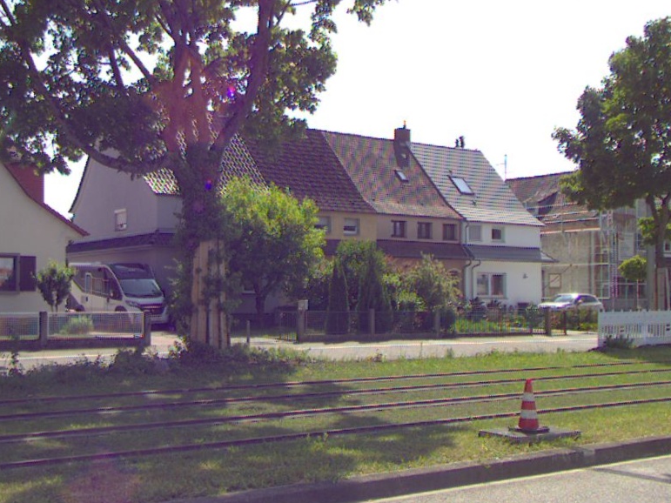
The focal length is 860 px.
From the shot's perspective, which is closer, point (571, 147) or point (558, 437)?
point (558, 437)

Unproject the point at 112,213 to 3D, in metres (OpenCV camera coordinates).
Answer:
(-10.63, -1.77, 39.86)

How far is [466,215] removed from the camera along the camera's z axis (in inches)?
1959

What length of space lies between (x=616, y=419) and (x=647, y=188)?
64.5 ft

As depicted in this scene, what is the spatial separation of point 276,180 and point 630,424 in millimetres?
33769

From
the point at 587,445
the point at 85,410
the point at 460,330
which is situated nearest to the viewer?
the point at 587,445

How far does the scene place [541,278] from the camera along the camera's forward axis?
5965 cm

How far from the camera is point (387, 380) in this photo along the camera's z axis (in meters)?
14.6

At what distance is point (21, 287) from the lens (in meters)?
28.6

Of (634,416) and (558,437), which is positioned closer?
(558,437)

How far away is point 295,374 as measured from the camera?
15313 millimetres

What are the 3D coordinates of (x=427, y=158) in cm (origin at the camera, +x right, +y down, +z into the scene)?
(522, -525, 5271)

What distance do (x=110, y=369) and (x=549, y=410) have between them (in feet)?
23.3

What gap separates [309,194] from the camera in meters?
36.8

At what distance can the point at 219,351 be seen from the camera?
17116mm

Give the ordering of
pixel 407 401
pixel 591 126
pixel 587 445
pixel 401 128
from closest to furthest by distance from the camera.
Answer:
1. pixel 587 445
2. pixel 407 401
3. pixel 591 126
4. pixel 401 128

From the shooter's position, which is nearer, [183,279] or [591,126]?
[183,279]

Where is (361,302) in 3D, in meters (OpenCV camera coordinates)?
(0.83, 1.77, 31.42)

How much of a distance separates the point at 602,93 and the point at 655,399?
19.9 metres

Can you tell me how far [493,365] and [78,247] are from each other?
28.4 metres

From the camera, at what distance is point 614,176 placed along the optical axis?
2732 centimetres

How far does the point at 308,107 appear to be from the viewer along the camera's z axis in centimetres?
1984

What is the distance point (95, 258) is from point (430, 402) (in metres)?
25.4
